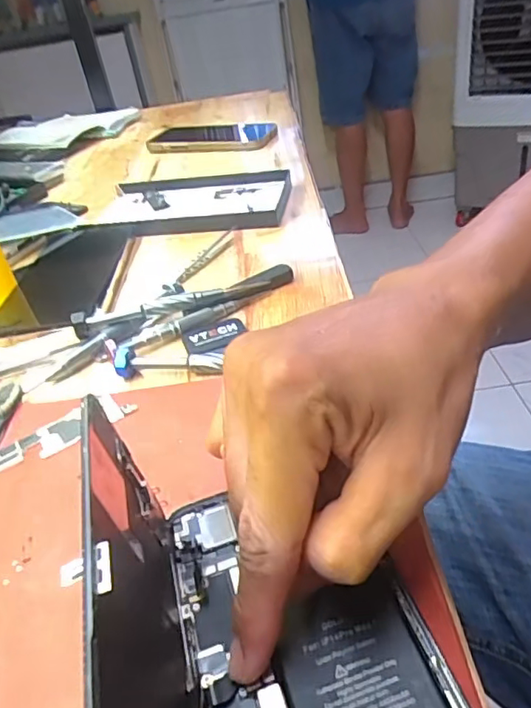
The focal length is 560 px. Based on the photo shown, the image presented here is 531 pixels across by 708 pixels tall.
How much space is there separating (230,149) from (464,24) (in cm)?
106.8

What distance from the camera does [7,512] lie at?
255 millimetres

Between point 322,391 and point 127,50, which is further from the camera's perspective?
point 127,50

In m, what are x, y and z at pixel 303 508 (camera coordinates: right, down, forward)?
(0.011, 0.045, 0.164)

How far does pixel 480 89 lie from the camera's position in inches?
59.47

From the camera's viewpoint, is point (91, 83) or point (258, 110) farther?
point (91, 83)

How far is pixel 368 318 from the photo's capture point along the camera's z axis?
0.615 feet

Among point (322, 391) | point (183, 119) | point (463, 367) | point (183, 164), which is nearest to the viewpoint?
point (322, 391)

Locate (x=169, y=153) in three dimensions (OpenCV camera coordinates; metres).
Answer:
(-0.118, -0.246, 0.692)

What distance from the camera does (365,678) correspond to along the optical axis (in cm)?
16.8

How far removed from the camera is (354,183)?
6.119ft

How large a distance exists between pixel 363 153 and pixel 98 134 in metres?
1.245

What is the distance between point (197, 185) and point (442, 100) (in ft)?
4.542

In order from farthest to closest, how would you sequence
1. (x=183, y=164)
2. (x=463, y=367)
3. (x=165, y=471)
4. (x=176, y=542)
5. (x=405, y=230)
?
(x=405, y=230) > (x=183, y=164) > (x=165, y=471) > (x=176, y=542) > (x=463, y=367)

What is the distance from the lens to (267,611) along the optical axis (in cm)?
16.5

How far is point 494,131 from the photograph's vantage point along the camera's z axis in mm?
1532

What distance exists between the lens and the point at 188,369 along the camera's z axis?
0.327 m

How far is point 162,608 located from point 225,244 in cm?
32.7

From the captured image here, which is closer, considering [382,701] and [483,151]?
[382,701]

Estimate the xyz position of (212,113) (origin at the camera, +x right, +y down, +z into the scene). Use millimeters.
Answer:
(-79, -357, 835)

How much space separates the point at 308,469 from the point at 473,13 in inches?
62.13

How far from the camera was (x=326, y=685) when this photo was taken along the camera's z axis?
0.552 ft

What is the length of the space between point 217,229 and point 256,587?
1.227 feet
